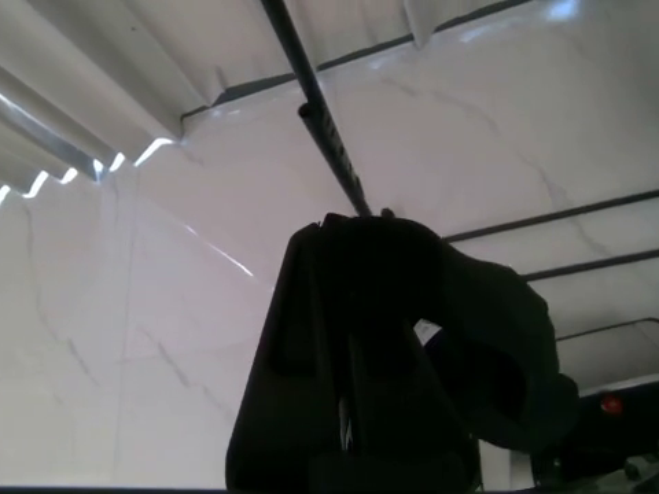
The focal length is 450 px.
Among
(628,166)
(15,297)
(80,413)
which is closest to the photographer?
(628,166)

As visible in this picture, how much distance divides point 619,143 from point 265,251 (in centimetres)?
98.5

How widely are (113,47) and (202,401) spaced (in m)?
1.100

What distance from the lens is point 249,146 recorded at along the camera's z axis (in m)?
1.527

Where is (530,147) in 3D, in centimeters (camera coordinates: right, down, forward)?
(53.6, -26.8, 125.7)

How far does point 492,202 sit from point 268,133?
752 millimetres

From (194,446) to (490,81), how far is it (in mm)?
1358

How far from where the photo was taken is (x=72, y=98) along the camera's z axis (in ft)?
4.416

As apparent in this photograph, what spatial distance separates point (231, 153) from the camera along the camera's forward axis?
1539 mm

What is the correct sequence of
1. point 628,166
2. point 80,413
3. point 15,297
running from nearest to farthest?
point 628,166 < point 80,413 < point 15,297

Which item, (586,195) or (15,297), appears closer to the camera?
(586,195)

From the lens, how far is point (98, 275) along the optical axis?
4.987 feet

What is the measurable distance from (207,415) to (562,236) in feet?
3.451

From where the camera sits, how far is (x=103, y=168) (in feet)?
5.518

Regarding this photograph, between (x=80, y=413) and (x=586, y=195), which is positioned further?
(x=80, y=413)

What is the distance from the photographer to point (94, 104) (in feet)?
4.600

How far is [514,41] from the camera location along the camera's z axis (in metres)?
1.378

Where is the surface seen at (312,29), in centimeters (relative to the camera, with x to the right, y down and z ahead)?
(-5.6, -67.1, 137.4)

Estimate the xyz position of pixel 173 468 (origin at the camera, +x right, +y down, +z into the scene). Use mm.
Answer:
(-442, 629, 1212)

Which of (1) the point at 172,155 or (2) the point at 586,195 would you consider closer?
(2) the point at 586,195

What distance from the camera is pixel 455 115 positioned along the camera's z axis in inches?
53.16

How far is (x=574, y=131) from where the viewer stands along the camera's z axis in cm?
123.9

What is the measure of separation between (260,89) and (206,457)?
121.4cm
